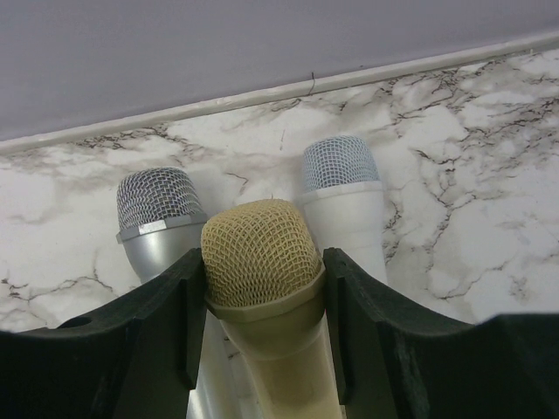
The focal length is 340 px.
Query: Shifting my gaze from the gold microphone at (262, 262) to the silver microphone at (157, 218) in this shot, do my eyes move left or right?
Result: left
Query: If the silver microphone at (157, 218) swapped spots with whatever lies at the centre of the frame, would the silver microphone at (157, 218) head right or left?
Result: right
